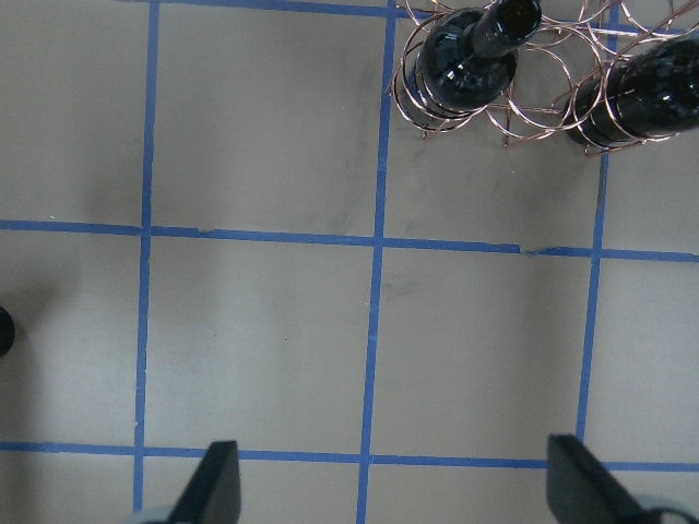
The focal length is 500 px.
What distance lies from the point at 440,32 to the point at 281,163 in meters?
0.22

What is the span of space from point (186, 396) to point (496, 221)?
38.2 centimetres

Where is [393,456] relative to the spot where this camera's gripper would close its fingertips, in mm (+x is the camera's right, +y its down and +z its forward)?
(31, 158, 395)

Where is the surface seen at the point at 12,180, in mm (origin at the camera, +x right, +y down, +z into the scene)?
(-355, -81, 519)

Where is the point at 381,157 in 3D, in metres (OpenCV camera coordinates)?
(0.027, -0.106, 0.530)

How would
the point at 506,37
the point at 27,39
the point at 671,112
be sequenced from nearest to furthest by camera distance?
the point at 506,37, the point at 671,112, the point at 27,39

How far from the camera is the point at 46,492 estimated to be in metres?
0.54

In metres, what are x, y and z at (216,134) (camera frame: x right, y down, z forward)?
(-0.144, -0.128, 0.523)

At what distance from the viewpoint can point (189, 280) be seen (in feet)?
1.75

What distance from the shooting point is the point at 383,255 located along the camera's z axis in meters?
0.54

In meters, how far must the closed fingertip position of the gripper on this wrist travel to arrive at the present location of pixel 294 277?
0.39

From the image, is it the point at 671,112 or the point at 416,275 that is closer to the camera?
the point at 671,112

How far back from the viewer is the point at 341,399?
548 millimetres

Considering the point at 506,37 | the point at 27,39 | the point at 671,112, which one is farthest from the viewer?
the point at 27,39

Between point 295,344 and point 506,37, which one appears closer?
point 506,37

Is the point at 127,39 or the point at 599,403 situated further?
the point at 599,403

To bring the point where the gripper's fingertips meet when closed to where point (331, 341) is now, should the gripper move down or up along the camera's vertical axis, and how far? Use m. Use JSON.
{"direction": "down", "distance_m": 0.029}

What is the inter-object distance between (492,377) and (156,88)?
0.47 m

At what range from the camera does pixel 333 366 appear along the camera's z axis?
545mm

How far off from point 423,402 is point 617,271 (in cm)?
25.5

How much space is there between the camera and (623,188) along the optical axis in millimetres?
542

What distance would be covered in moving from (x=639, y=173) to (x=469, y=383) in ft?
0.96

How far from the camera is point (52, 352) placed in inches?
20.98

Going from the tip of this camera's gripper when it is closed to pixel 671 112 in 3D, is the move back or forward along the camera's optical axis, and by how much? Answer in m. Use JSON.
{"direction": "forward", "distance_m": 0.215}

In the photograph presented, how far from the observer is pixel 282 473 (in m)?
0.55

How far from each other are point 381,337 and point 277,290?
4.81 inches

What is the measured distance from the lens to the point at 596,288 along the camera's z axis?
1.801ft
